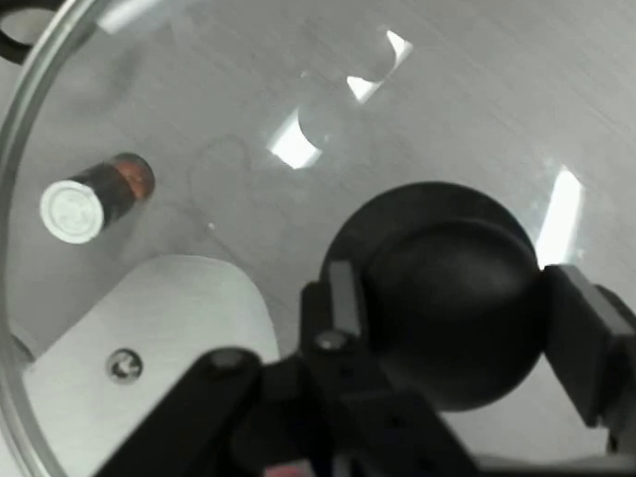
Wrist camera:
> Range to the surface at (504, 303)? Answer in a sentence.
The surface at (504, 303) is at a depth of 0.158 metres.
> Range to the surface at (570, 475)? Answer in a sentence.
The surface at (570, 475) is at a depth of 0.096 metres.
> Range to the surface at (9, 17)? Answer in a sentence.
The surface at (9, 17) is at a depth of 0.386 metres.
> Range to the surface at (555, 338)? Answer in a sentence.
The surface at (555, 338) is at a depth of 0.160 metres.
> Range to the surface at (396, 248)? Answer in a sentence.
The surface at (396, 248) is at a depth of 0.161 metres.
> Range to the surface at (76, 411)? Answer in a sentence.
The surface at (76, 411) is at a depth of 0.208 metres.
